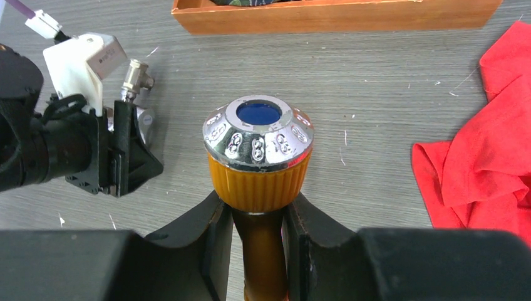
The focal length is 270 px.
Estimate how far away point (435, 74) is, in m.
0.272
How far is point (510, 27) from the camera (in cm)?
25.0
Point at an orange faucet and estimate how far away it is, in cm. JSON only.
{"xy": [258, 179], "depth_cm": 8.9}
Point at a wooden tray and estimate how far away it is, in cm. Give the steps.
Position in the image: (332, 19)
Endpoints: (174, 17), (490, 17)
Span in pixels = 490 - 174 = 316 px
True span ≈ 34.3 cm
Distance from the camera = focal length × true span / span in pixels = 270 × 34.3 / 316 = 29.3 cm
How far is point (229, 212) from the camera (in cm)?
11.0
